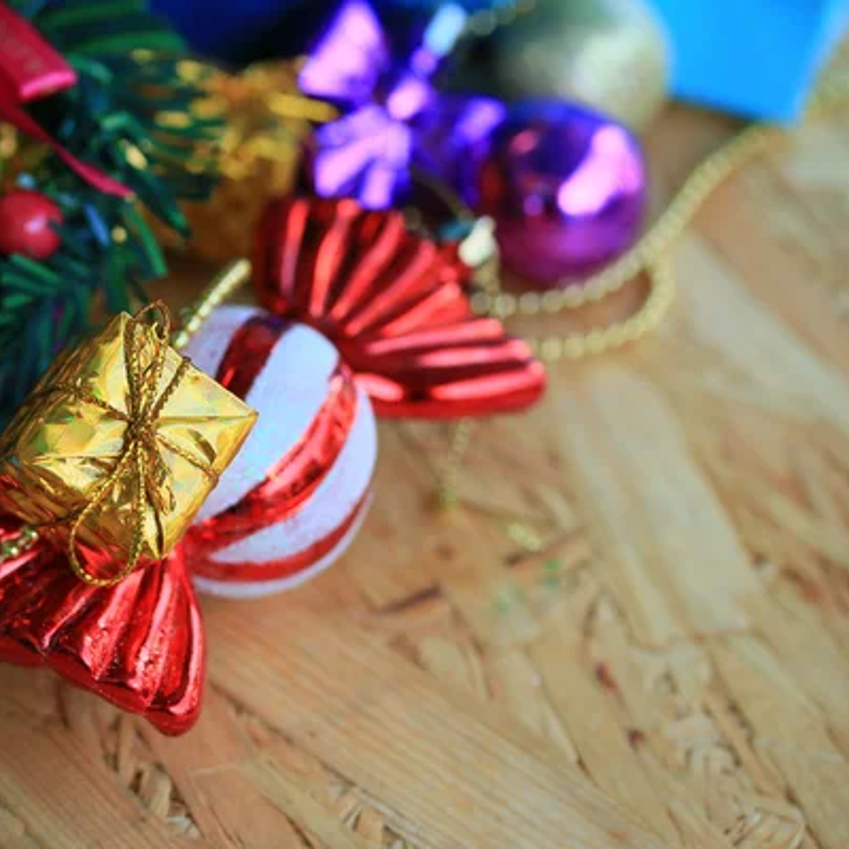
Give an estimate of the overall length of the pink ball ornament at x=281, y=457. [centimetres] 4 centimetres
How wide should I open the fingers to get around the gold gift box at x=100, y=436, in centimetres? 3 centimetres
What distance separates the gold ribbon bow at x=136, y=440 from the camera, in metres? 0.24 metres
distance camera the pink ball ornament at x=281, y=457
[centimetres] 25 centimetres
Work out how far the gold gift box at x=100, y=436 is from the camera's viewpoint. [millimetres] 235 millimetres
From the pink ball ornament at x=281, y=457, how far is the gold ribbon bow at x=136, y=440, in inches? 1 inch
